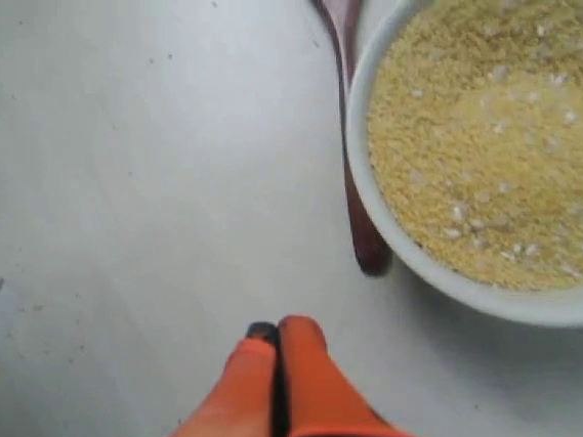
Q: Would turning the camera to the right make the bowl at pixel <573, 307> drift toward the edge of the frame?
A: no
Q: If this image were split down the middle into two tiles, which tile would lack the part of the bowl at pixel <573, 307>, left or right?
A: left
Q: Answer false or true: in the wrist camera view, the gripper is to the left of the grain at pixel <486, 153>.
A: true
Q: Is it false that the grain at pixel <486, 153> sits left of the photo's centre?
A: yes
